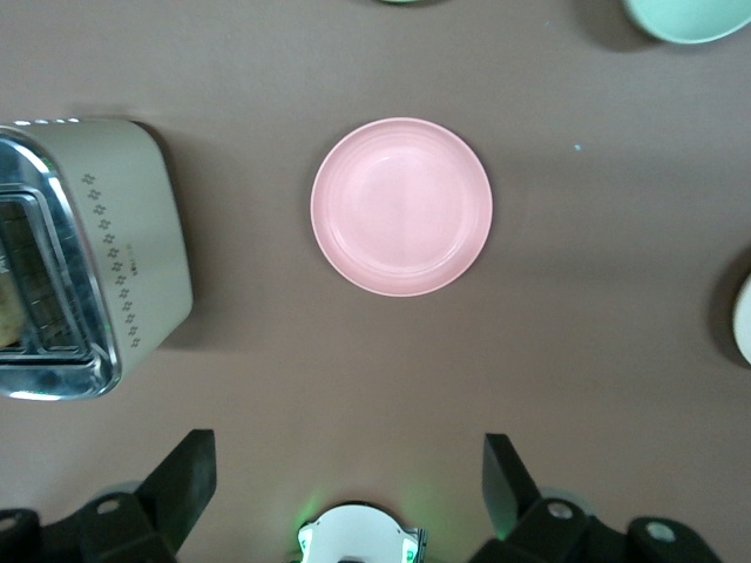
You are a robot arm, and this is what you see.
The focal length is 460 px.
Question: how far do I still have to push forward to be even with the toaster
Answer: 22.9 cm

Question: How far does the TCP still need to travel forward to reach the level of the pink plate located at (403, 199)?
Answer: 36.4 cm

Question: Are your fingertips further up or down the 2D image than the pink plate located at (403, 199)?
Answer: down

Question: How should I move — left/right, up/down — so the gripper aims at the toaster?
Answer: left 23.4 cm, then up 4.9 cm

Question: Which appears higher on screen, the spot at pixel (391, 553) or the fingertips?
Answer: the fingertips

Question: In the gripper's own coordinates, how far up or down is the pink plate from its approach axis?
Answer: up 12.9 cm

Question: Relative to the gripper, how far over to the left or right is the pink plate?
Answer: right 3.7 cm

